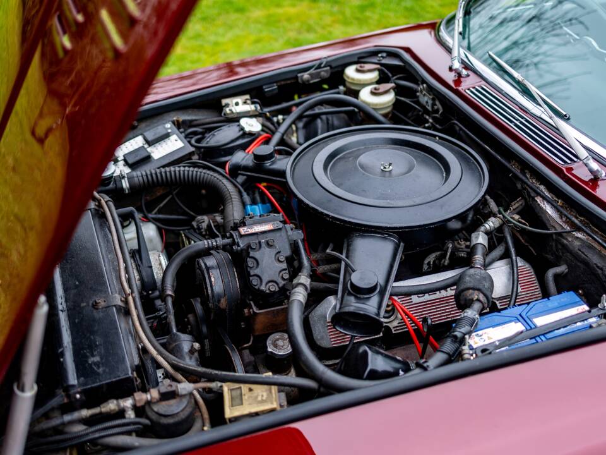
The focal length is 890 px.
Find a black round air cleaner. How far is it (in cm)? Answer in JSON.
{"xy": [383, 205], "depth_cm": 180.2}
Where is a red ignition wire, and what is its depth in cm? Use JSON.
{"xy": [407, 324], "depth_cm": 172.2}
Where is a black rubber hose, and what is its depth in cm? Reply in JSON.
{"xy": [179, 362], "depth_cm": 159.9}
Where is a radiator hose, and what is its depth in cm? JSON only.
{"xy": [188, 180], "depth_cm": 207.7}
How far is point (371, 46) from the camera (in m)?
2.517
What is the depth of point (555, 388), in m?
1.505
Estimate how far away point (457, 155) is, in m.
1.981
